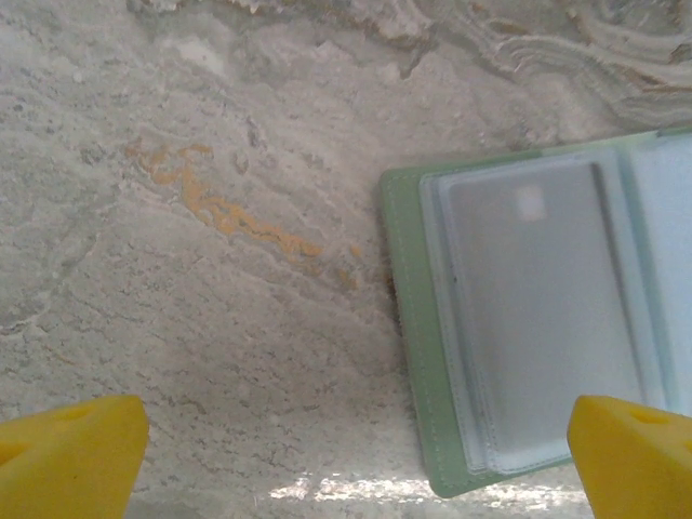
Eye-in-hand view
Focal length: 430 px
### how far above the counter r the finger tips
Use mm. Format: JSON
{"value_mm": 46}

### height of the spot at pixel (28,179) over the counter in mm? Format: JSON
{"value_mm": 0}

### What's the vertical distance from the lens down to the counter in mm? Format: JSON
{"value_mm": 140}

